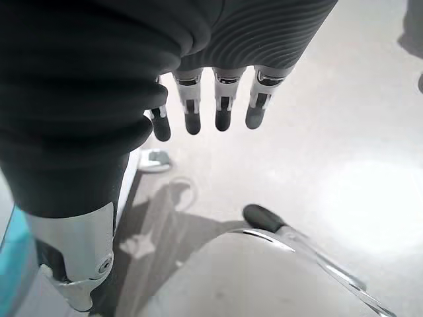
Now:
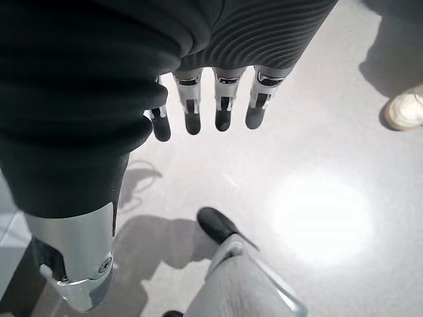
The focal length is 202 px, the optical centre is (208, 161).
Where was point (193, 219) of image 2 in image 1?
[241, 219]
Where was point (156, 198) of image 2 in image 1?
[203, 201]
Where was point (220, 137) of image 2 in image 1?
[253, 137]
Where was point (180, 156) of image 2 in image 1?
[218, 160]
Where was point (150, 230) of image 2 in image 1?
[202, 230]
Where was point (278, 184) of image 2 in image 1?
[318, 175]
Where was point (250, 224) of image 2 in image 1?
[294, 216]
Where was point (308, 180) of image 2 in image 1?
[349, 167]
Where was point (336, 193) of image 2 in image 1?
[380, 176]
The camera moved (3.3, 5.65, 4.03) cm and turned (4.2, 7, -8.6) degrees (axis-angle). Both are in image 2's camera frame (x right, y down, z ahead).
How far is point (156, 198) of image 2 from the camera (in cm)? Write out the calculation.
Match in image 1: (203, 201)
Lens distortion: small
With the camera's turn undone = (203, 201) rotated by (-4.2, -7, 8.6) degrees = (171, 214)
Parallax in y = 214 - 198 = 16 px
Pixels from centre = 214 - 161 = 53 px
Depth = (focal length · move down - pixels from centre · move ahead) / parallax = (202 · 5.65 - 53 · 4.03) / 16 = (1141.3 - 213.59) / 16 = 927.71 / 16 = 58.0 cm
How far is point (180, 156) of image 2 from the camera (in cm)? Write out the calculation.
Match in image 1: (218, 160)
Lens distortion: small
With the camera's turn undone = (218, 160) rotated by (-4.2, -7, 8.6) degrees = (192, 174)
Parallax in y = 174 - 156 = 18 px
Pixels from centre = 174 - 161 = 13 px
Depth = (focal length · move down - pixels from centre · move ahead) / parallax = (202 · 5.65 - 13 · 4.03) / 18 = (1141.3 - 52.39) / 18 = 1088.91 / 18 = 60.5 cm
